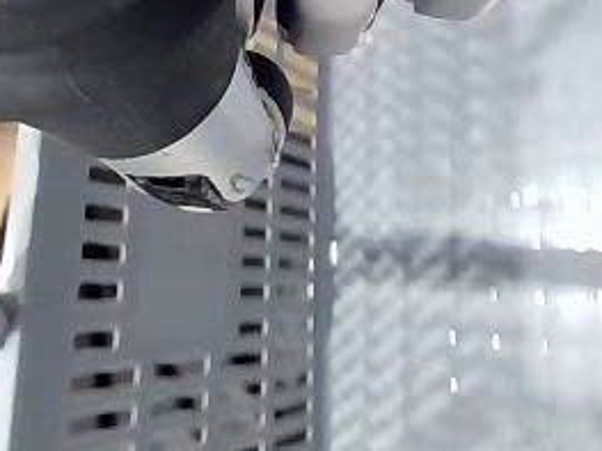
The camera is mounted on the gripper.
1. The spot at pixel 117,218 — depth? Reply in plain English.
The spot at pixel 117,218 appears at a camera distance of 23.6 cm.
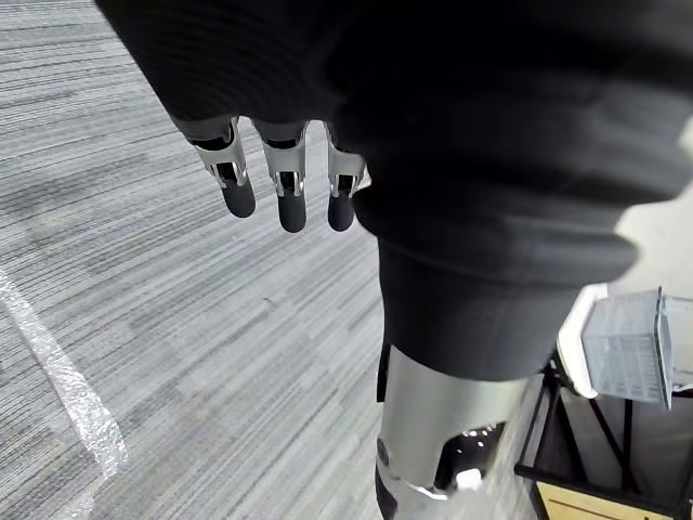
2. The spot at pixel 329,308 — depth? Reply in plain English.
The spot at pixel 329,308 appears at a camera distance of 81.1 cm.
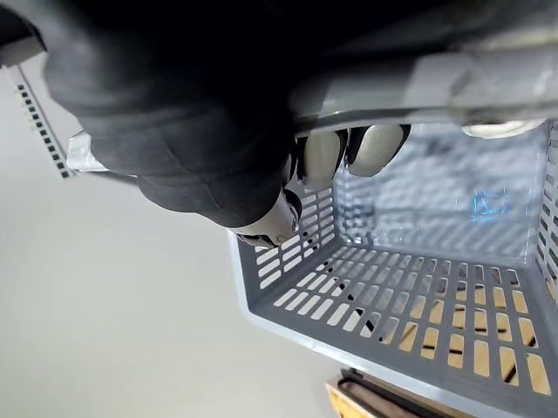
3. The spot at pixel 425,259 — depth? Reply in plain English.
The spot at pixel 425,259 appears at a camera distance of 31.3 cm.
